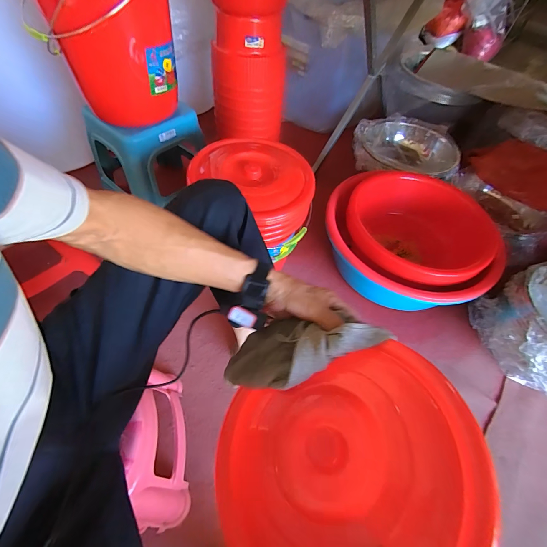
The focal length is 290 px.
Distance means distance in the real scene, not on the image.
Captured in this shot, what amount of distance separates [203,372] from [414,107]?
1420 millimetres

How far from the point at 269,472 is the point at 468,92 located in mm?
1577

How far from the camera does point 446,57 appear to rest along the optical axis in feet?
4.56

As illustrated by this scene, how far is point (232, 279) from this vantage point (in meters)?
0.41

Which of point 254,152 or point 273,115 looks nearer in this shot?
point 254,152

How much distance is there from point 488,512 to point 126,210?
0.46 meters

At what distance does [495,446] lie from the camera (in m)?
0.71

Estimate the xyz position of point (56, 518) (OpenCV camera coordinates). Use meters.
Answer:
(-0.219, 0.248, 0.296)

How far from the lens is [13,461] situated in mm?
256

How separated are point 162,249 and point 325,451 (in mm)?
304

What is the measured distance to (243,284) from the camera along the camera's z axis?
411 mm

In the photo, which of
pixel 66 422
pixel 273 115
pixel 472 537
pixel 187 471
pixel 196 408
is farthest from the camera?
pixel 273 115

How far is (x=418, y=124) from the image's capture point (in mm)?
1303

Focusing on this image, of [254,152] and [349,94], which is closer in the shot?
[254,152]

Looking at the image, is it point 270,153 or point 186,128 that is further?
point 186,128

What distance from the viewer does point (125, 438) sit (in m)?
0.45

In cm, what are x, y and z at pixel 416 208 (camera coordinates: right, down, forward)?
(49.5, -22.5, 100.9)

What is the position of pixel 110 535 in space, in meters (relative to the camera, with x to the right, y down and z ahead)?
(-0.189, 0.305, 0.339)

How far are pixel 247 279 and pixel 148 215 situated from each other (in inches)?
5.91

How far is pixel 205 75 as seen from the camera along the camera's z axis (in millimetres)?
1325

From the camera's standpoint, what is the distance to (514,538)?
0.65 m

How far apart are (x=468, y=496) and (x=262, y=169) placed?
0.67 metres

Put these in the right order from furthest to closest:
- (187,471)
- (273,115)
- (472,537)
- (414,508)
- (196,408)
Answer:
(273,115)
(196,408)
(187,471)
(414,508)
(472,537)
